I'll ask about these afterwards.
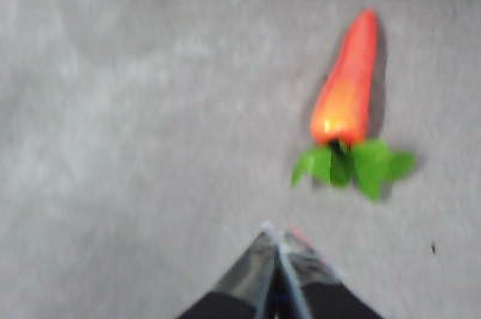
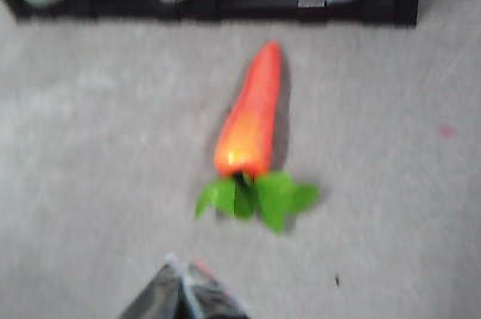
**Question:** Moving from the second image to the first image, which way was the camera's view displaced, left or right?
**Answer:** left

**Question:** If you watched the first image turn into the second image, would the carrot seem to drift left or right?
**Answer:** left

